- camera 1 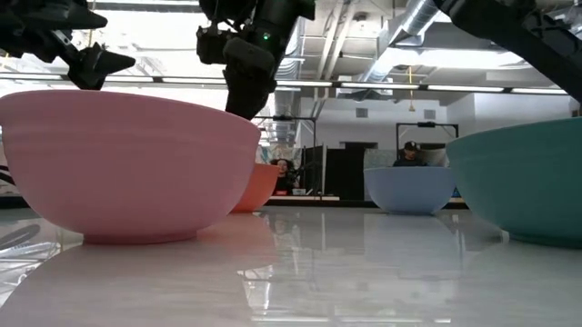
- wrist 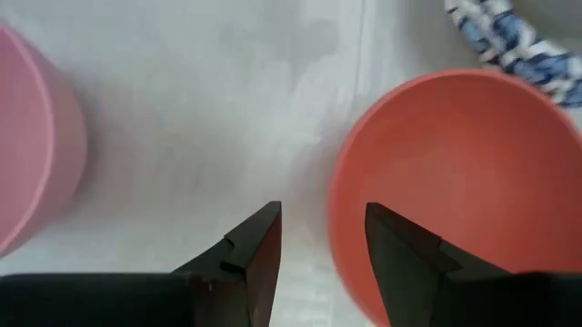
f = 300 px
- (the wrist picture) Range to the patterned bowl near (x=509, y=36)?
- 20.0 cm.
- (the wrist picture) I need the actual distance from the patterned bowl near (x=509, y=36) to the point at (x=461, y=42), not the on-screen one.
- 7.1 cm.
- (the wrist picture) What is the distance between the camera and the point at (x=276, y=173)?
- 25.3 cm.
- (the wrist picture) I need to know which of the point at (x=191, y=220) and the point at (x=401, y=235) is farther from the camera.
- The point at (x=191, y=220).
